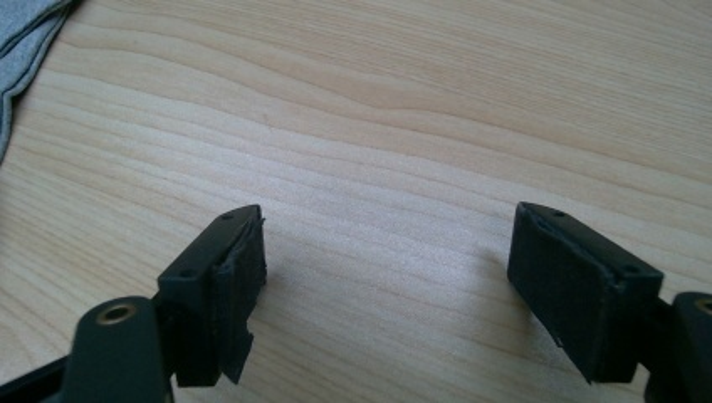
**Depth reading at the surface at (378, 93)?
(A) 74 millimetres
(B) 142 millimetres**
(B) 142 millimetres

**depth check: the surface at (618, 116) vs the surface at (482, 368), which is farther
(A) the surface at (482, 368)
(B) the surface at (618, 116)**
(B) the surface at (618, 116)

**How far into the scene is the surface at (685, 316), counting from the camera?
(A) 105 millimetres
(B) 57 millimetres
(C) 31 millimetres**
(B) 57 millimetres

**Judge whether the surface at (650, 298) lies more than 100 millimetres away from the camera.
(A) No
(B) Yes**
(A) No

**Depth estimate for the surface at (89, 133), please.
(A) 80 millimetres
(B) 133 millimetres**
(B) 133 millimetres

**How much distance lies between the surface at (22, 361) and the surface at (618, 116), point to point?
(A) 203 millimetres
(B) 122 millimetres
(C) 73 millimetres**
(A) 203 millimetres

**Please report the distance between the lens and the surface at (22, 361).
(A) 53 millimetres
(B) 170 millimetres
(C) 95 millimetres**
(C) 95 millimetres

